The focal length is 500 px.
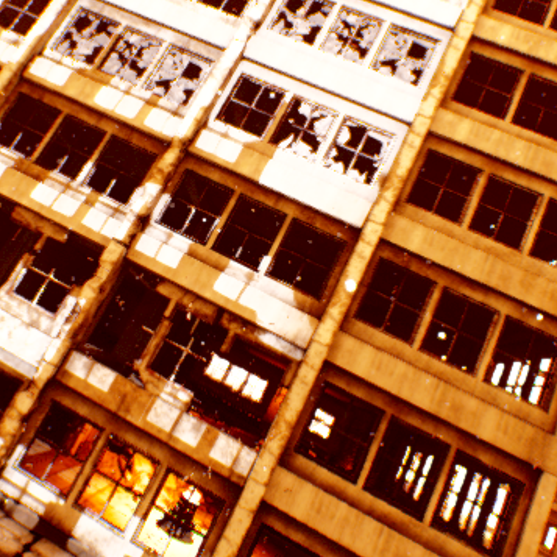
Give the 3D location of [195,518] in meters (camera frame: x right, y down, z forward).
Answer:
(-2.60, 7.13, 15.59)

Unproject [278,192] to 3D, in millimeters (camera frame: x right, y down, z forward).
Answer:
(-58, -2087, 11721)

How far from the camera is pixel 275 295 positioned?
37.0 feet

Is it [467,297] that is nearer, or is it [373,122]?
[467,297]

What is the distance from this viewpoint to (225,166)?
11.7 m

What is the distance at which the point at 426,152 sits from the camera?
481 inches

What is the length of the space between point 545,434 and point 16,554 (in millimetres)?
10176

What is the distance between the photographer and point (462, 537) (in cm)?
1055

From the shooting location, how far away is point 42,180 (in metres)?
11.6

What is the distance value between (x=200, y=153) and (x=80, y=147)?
6.94 meters

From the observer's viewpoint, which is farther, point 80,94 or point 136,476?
point 136,476

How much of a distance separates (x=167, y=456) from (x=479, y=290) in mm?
7547

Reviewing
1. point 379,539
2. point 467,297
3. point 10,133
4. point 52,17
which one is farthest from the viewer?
point 10,133

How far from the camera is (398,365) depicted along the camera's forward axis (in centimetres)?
1095

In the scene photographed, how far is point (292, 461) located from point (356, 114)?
26.6 feet

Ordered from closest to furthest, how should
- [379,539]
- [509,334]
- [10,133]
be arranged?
[379,539] < [509,334] < [10,133]

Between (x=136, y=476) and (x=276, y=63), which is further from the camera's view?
(x=136, y=476)

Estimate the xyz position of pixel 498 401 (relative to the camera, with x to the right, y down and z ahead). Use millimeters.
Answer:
(4409, 2433, 11035)

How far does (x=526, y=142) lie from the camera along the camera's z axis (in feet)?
39.9

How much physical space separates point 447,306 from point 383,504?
20.7 ft

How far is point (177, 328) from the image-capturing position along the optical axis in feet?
67.4

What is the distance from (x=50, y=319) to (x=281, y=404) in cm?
544

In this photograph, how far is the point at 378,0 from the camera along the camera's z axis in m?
12.9
